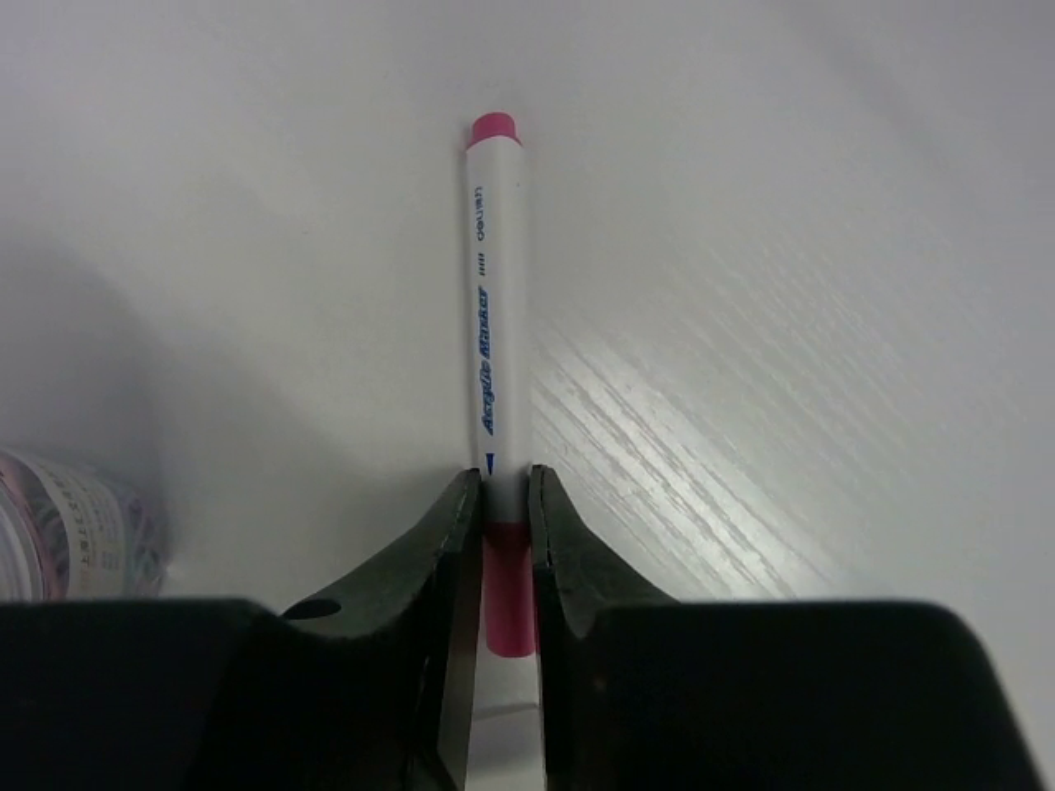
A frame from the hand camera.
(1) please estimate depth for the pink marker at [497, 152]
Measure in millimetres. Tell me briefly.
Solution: From where the picture was taken, the pink marker at [497, 152] is about 147 mm away.
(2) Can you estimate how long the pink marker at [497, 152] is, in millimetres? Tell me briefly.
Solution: At full length, the pink marker at [497, 152] measures close to 122 mm.
